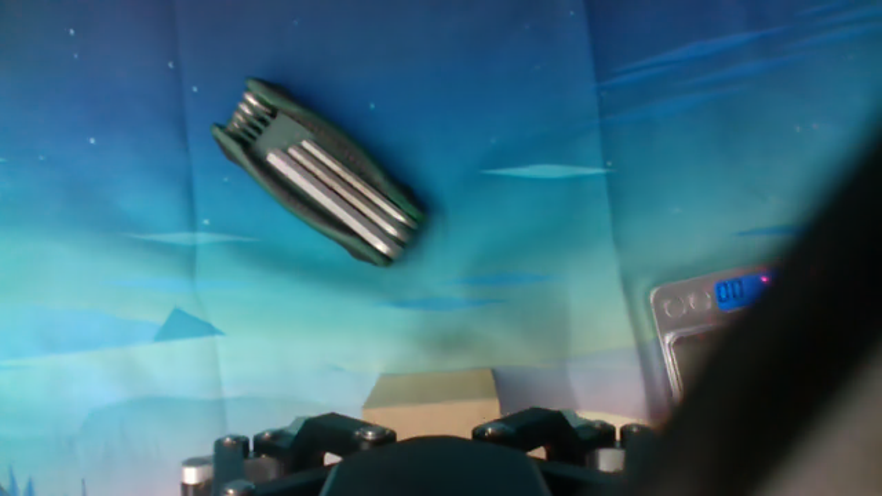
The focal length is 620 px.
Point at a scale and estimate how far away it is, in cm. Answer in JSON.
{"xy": [696, 303], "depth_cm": 30.6}
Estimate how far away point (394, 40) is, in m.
0.319
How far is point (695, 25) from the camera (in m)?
0.314
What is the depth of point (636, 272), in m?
0.315
